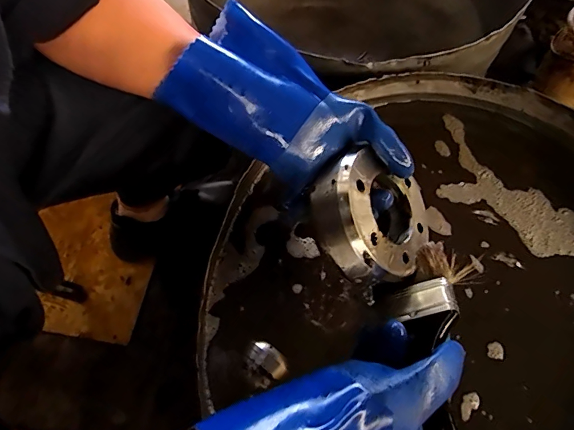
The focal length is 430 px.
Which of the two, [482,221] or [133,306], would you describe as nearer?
[482,221]

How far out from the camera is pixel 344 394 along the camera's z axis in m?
0.296

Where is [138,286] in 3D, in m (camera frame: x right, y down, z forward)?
(-0.280, 0.134, 0.811)

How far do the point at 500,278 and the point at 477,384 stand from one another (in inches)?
5.01

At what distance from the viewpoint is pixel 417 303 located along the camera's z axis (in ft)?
1.207

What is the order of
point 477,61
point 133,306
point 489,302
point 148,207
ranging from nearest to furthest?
point 489,302, point 477,61, point 148,207, point 133,306

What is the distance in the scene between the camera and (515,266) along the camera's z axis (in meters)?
0.508

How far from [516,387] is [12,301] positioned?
48.0cm

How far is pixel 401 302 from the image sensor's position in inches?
14.78

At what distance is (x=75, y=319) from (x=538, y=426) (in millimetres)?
737

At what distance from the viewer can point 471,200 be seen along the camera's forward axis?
0.545 metres

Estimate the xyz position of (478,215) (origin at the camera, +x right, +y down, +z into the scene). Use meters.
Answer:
(0.243, 0.001, 0.536)

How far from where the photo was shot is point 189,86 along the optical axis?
35.3cm

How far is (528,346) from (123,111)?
489mm

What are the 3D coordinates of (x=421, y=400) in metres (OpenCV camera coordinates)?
(0.094, 0.130, 0.297)

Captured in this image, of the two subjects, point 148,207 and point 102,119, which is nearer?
point 102,119

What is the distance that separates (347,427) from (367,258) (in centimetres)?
12.9

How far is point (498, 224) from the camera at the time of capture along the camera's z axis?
53.3 cm

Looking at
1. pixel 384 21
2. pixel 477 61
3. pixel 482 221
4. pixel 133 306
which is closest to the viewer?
pixel 482 221

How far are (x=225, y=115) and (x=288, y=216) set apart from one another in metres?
0.189

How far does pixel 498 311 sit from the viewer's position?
0.481 meters

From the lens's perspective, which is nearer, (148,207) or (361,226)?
(361,226)

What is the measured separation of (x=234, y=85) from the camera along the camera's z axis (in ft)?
1.172
